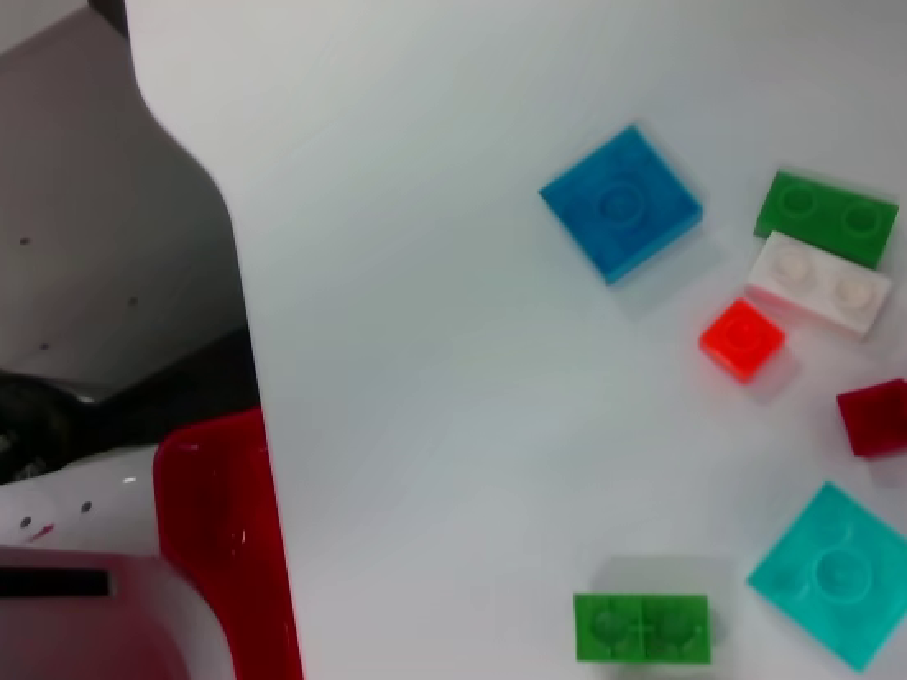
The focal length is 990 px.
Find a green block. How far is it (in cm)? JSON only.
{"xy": [842, 222], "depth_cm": 25.6}
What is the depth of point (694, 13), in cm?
28.8
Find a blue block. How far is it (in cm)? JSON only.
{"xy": [842, 572], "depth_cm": 23.1}
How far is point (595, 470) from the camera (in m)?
0.258
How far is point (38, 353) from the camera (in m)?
0.932
